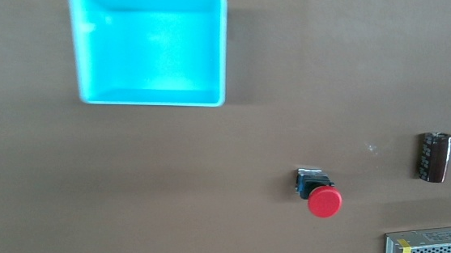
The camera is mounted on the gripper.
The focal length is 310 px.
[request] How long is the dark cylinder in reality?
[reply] ~6.3 centimeters
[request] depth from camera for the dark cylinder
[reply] ~39.8 centimeters
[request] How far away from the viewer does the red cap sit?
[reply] ~35.1 centimeters
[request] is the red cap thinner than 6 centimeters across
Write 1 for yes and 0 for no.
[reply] 1
